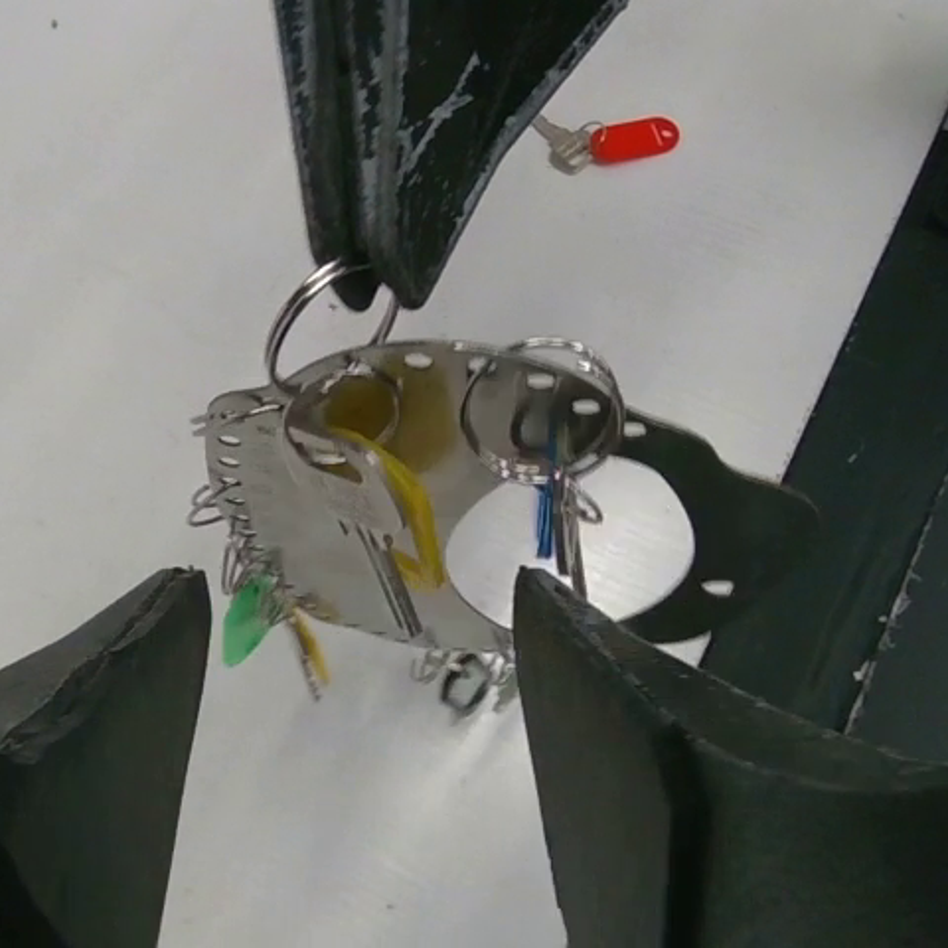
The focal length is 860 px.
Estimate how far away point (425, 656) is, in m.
0.380
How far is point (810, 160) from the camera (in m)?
0.433
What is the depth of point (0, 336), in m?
0.468
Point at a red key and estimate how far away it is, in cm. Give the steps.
Pixel: (636, 139)
Opposite edges: (591, 148), (679, 131)
Size in the image = sqrt((679 - 591)**2 + (148 - 131)**2) = 90 px
Actual size ~ 4.7 cm
Distance = focal length * actual size / size in the image = 860 * 4.7 / 90 = 44.9 cm
